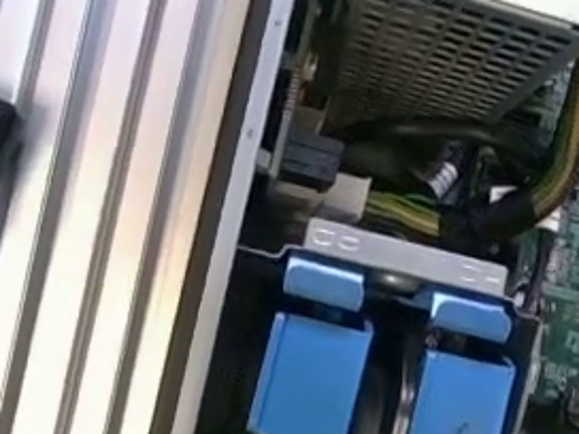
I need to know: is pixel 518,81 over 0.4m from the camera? nope
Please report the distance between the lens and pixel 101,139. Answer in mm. around 342mm
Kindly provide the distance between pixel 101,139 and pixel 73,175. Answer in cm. around 1.8cm
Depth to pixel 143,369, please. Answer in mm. around 333mm
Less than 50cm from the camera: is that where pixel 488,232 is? yep
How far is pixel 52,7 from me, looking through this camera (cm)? around 34.7cm
